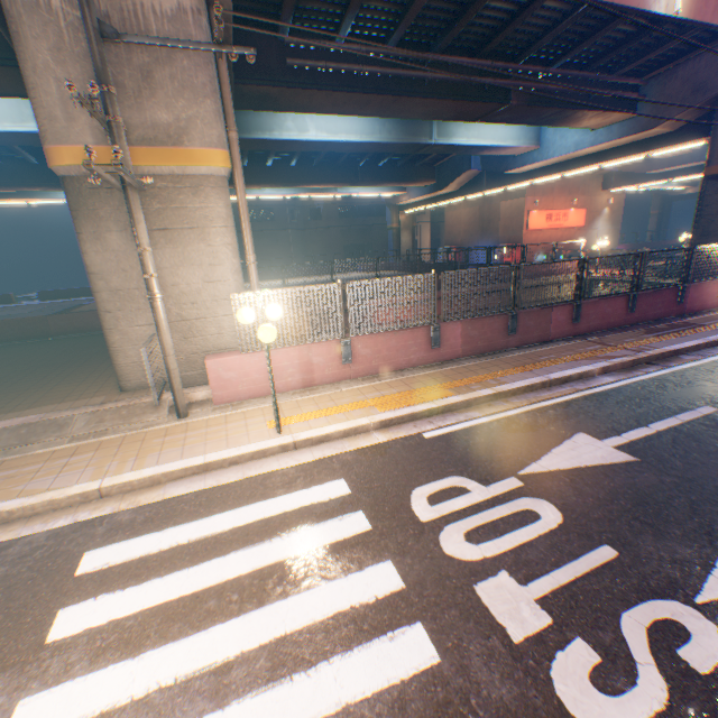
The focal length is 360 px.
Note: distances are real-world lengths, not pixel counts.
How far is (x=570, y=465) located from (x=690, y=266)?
10717 mm

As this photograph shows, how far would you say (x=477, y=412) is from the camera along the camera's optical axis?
6.86m

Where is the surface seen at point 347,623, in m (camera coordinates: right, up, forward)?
(-0.10, -2.35, 3.19)

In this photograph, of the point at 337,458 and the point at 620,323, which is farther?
the point at 620,323

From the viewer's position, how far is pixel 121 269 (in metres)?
7.49

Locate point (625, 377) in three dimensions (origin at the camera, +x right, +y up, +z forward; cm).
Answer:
(593, -41, 798)

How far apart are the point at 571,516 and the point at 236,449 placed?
15.6 feet

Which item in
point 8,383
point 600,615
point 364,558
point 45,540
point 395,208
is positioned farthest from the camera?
point 395,208

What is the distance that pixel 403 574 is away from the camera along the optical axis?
142 inches

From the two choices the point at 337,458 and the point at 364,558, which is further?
the point at 337,458

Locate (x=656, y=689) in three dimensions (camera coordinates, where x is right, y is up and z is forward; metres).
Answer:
(2.14, -2.38, 2.58)

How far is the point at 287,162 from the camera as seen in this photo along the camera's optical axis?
2675 cm

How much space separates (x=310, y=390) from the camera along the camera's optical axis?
7.84 m

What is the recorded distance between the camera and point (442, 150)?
2042 cm

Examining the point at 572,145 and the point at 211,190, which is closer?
the point at 211,190

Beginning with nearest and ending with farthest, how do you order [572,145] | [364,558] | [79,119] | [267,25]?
[364,558] → [79,119] → [267,25] → [572,145]

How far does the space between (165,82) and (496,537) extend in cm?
947

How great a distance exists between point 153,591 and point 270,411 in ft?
12.1

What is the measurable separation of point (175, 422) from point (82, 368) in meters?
5.63

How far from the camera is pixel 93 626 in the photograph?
10.9ft

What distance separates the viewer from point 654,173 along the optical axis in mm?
28875

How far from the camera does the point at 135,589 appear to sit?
3.66 metres

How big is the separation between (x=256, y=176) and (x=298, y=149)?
9.66m
